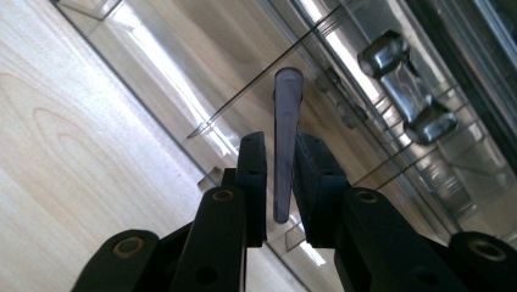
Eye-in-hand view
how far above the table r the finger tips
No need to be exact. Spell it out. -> six centimetres
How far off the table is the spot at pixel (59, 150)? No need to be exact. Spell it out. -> zero centimetres
